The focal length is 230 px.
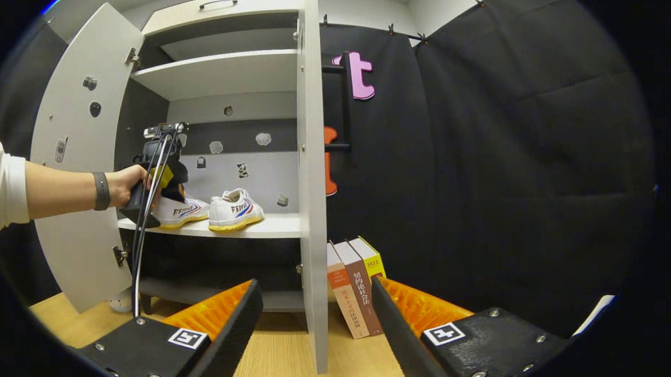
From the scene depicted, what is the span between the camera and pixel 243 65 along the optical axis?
472mm

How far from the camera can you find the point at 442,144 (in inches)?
37.19

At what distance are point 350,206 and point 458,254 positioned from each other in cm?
54.8

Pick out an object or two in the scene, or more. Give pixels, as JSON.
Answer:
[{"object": "cabinet shelf", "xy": [276, 226]}]

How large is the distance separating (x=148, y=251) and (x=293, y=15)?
0.875 metres

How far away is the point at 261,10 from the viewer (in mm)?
393

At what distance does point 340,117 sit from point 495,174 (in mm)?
691

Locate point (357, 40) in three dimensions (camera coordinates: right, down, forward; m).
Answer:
(0.136, -0.857, 0.940)

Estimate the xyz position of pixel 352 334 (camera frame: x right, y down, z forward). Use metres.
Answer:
(0.051, 0.397, 0.439)

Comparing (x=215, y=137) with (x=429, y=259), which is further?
(x=429, y=259)

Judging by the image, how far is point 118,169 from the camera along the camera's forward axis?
1.253 feet

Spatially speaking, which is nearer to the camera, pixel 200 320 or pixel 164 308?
pixel 200 320

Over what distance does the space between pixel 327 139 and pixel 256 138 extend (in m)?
0.298

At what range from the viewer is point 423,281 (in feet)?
3.210

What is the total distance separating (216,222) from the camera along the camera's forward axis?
383 millimetres

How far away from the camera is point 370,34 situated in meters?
0.962

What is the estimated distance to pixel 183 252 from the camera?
583 millimetres

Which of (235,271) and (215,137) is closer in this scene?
(235,271)
